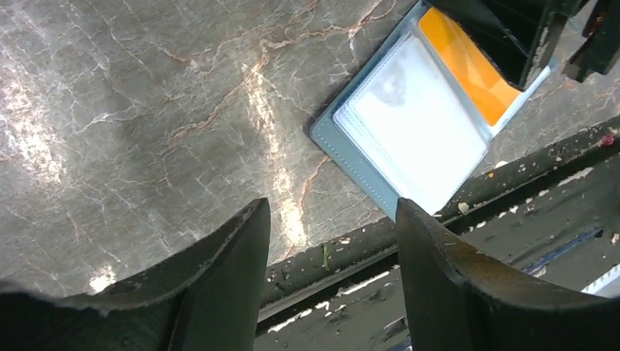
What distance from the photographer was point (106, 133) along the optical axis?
17.7 cm

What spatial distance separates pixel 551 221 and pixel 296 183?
0.741 feet

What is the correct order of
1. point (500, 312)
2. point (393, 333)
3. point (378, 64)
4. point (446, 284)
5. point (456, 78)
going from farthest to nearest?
point (393, 333) > point (456, 78) > point (378, 64) > point (446, 284) > point (500, 312)

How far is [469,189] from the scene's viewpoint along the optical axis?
282 mm

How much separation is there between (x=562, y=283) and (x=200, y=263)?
1.145ft

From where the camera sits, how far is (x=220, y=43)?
7.32 inches

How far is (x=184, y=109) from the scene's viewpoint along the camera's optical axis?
7.34 inches

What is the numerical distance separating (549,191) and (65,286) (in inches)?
12.54

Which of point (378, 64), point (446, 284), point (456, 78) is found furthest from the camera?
point (456, 78)

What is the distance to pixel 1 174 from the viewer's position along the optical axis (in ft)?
0.54

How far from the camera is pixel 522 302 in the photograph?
0.185ft

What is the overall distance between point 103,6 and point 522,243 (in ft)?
1.01

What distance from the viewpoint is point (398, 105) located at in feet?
0.72

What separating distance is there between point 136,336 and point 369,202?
19.7 cm

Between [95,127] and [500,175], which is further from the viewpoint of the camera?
[500,175]

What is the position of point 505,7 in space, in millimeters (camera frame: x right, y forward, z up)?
(90, 178, 77)

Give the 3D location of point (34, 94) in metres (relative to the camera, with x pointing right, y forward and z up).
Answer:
(-0.106, 0.164, 0.032)

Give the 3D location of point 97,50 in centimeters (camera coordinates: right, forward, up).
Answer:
(-8.5, 16.8, 5.0)

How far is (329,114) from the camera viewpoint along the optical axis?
210 millimetres

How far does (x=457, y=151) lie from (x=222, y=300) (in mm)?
194

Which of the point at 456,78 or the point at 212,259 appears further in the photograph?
the point at 456,78

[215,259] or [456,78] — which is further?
[456,78]

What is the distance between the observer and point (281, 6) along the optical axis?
193mm
